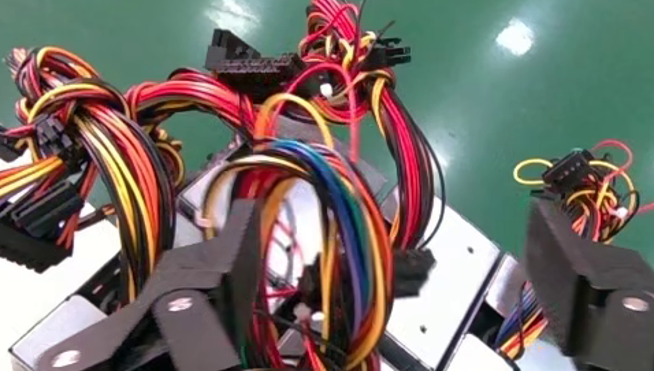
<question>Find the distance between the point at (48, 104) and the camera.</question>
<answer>Around 23.4 centimeters</answer>
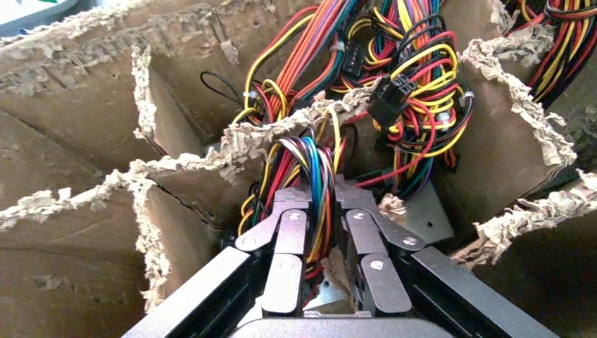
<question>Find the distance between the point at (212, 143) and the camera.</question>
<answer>Around 28.5 centimeters</answer>
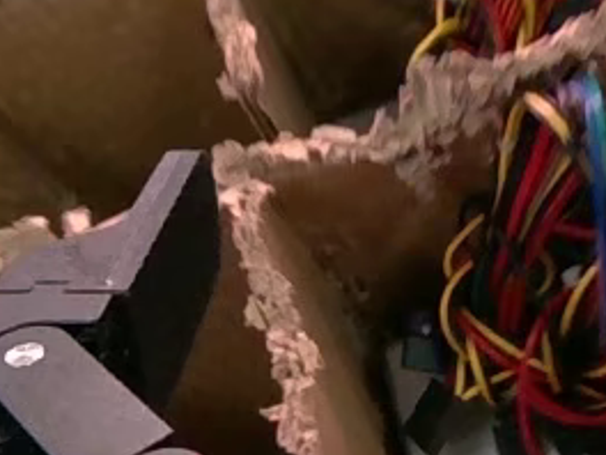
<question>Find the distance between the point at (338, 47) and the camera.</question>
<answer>Around 34.0 centimeters</answer>
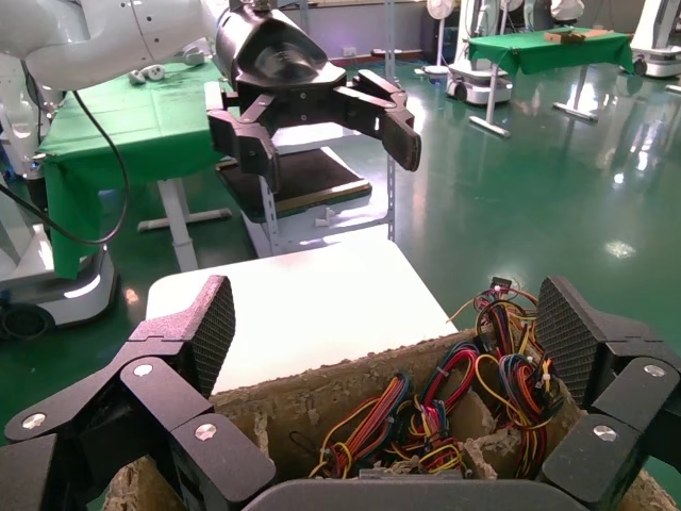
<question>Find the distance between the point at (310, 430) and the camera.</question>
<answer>Around 46.6 centimeters</answer>
